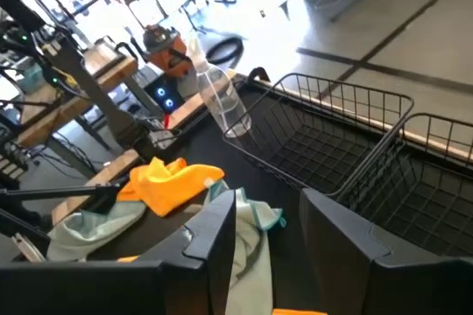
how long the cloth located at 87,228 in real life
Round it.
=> ~9 inches
